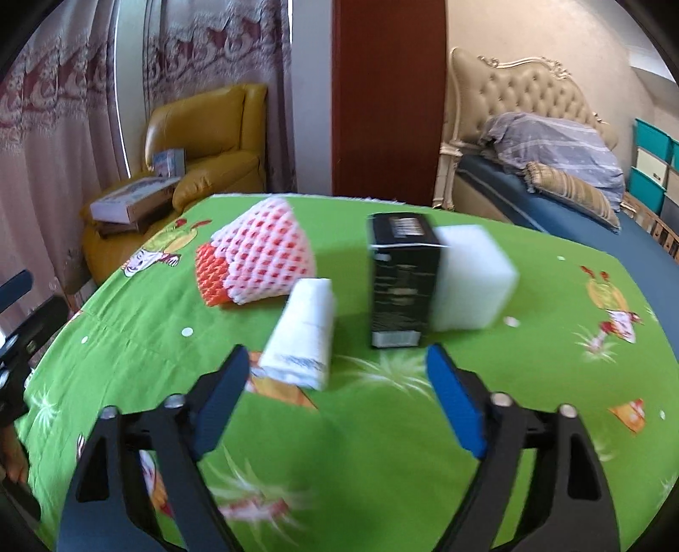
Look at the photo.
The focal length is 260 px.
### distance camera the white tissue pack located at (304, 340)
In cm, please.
15.7 centimetres.

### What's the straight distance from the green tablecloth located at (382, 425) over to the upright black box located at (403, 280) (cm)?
8.6 centimetres.

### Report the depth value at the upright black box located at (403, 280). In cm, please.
13.9 centimetres.

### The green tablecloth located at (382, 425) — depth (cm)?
13.7 centimetres.

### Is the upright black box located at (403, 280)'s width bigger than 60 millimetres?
No.

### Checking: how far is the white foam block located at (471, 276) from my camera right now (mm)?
155 millimetres.

